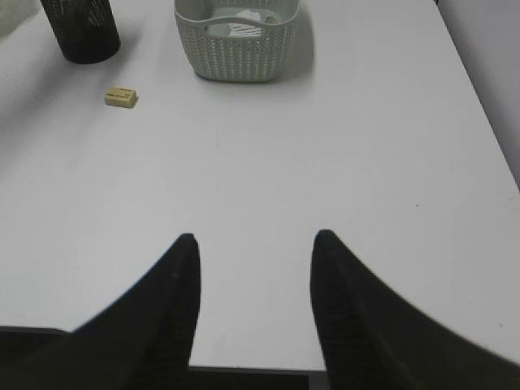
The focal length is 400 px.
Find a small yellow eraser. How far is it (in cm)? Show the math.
Position in the image: (118, 97)
Edges: (106, 94), (136, 99)
Size in pixels = sqrt((136 - 106)^2 + (99 - 94)^2) = 30 px
Physical size ≈ 3.6 cm
Depth = focal length * physical size / size in pixels = 400 * 3.6 / 30 = 48.0 cm
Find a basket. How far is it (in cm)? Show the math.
Position in the image: (228, 46)
Edges: (181, 41), (293, 41)
Size in pixels = 293 - 181 = 112 px
Physical size ≈ 13.5 cm
Depth = focal length * physical size / size in pixels = 400 * 13.5 / 112 = 48.2 cm
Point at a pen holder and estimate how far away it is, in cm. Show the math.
Position in the image: (82, 23)
Edges: (55, 35), (113, 18)
Size in pixels = sqrt((113 - 55)^2 + (35 - 18)^2) = 60 px
Physical size ≈ 7.5 cm
Depth = focal length * physical size / size in pixels = 400 * 7.5 / 60 = 50.0 cm
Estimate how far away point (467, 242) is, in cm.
39.0
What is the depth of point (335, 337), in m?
0.096
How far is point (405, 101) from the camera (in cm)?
50.9
